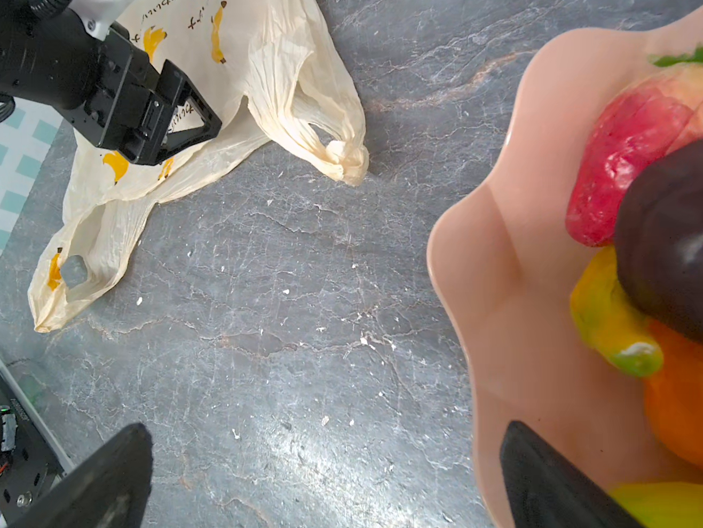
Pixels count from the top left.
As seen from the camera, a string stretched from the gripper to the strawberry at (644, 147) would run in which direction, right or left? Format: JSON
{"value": "right"}
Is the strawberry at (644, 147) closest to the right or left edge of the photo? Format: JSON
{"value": "right"}
